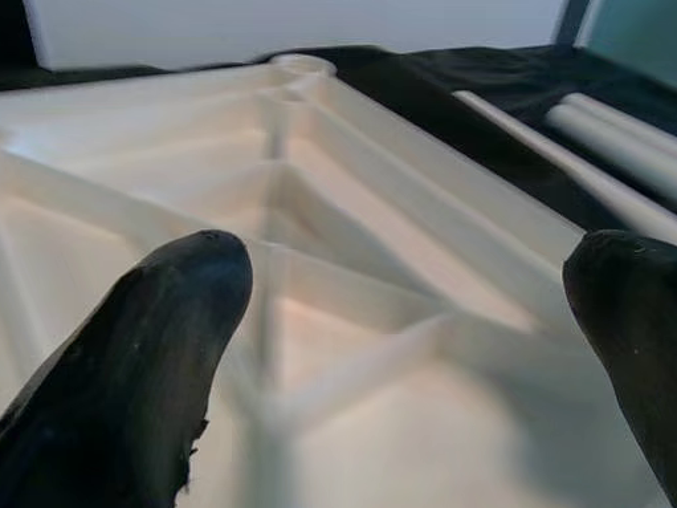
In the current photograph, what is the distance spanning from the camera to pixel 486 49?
791 millimetres

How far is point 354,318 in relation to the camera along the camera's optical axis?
0.274 m

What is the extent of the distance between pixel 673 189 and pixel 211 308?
0.478m

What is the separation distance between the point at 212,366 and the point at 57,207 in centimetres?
24.8

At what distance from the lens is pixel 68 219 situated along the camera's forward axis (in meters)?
0.292

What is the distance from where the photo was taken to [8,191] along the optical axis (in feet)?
0.970

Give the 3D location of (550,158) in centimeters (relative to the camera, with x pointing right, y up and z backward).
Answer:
(16.4, 7.4, -40.4)

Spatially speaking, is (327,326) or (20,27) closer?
(327,326)

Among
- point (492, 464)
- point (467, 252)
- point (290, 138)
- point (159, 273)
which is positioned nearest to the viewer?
point (159, 273)

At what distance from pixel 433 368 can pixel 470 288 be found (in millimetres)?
62

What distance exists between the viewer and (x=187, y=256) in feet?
0.274

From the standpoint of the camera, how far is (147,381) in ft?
0.214

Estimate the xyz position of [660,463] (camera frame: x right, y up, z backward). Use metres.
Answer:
(0.046, -0.030, -0.076)

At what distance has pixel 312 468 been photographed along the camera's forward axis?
200 mm

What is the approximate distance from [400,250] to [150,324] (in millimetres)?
260

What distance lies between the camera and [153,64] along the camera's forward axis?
1.854ft

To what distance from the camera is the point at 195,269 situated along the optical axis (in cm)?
8.3

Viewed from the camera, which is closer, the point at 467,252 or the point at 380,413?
the point at 380,413

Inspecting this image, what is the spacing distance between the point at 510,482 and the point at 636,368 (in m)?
0.154

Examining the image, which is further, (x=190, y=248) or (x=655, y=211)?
(x=655, y=211)

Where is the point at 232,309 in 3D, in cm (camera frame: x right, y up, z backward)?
(-1.8, -1.0, -9.6)

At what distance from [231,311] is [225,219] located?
0.761ft

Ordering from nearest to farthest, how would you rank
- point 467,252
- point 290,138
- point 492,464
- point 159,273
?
point 159,273, point 492,464, point 467,252, point 290,138
